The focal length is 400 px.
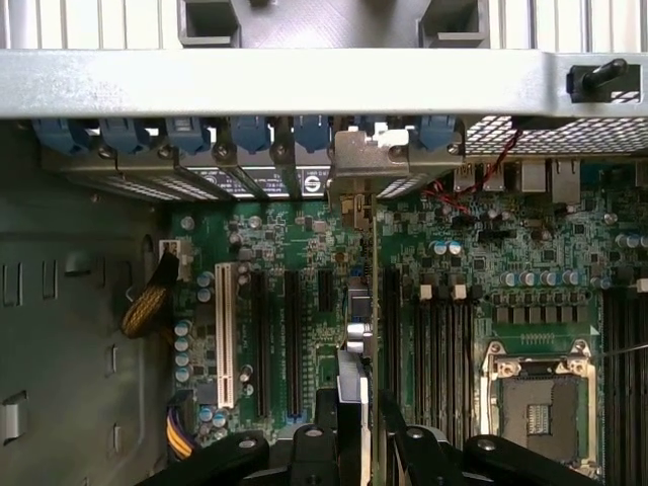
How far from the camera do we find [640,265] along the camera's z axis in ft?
0.839

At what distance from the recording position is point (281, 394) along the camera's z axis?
249 mm

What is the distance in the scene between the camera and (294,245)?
25.0cm

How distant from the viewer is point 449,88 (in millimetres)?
98

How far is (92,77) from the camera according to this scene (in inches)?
3.74

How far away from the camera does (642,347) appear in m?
0.252

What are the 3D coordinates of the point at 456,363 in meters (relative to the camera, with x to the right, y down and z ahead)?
(0.084, 0.073, 0.250)

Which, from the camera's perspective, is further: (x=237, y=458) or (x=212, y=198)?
(x=212, y=198)

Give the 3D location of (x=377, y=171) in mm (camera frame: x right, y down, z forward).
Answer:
(19, -27, 142)

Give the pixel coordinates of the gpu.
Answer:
(371, 294)

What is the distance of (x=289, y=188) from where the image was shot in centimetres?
20.6

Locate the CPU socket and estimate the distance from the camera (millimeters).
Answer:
(536, 400), 252 millimeters

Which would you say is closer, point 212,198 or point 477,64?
point 477,64

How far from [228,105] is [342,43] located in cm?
20.3

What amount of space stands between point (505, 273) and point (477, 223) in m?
0.036

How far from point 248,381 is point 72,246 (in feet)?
0.440

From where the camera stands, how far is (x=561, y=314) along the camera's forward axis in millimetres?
246

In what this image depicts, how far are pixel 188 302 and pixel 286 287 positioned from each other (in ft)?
0.200

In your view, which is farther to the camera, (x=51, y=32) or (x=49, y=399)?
(x=51, y=32)
